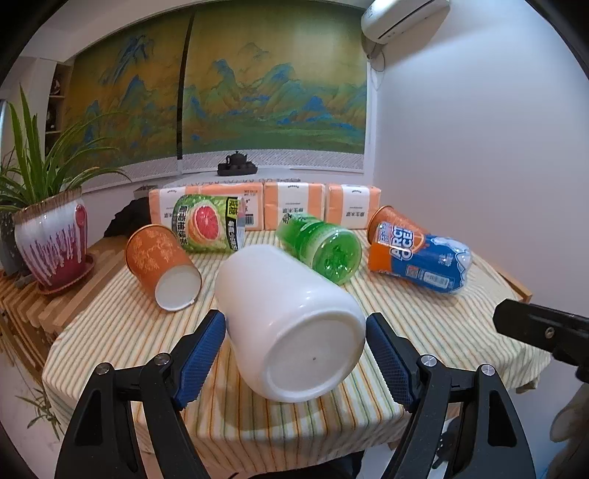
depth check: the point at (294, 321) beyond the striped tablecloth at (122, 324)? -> nope
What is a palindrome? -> A palindrome is a word or phrase that reads the same forwards and backwards, such as "level".
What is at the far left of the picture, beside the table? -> A potted plant
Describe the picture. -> A gripper reaches around a white bottle lying on a round table, with paper cups, a green bottle and several packets behind it, near a window with a painted landscape blind.
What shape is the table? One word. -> Round
